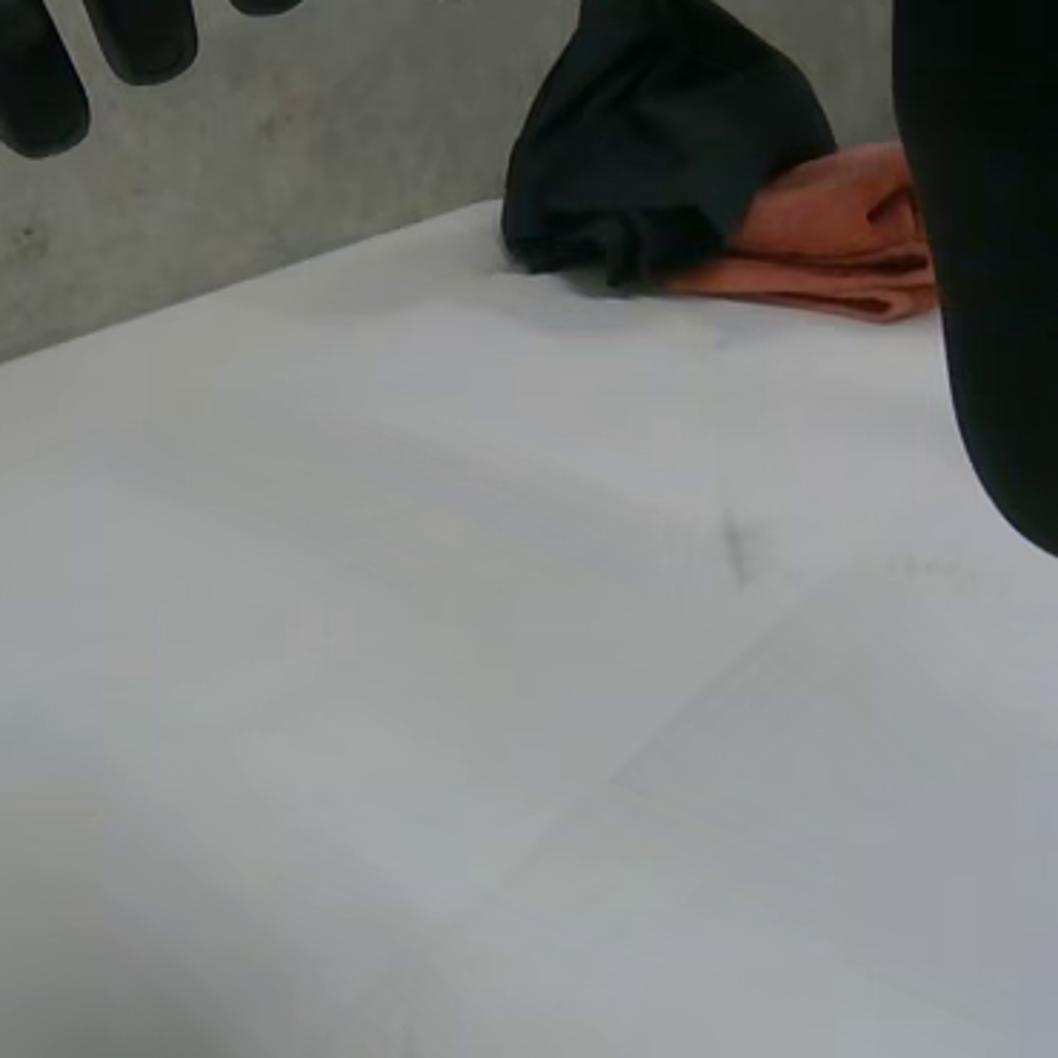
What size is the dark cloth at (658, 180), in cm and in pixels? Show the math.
Physical span ≈ 19.6 cm
Endpoints: (615, 284), (728, 18)
Apparent span = sqrt((728 - 615)^2 + (284 - 18)^2) = 289 px
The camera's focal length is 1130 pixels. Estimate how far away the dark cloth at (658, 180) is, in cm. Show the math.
Depth = focal length * physical span / apparent span = 1130 * 19.6 / 289 = 76.6 cm
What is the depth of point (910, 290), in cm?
60.9
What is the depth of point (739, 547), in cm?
42.3
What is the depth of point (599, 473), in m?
0.49
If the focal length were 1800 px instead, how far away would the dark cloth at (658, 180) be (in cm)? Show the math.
Depth = focal length * physical span / apparent span = 1800 * 19.6 / 289 = 122.1 cm
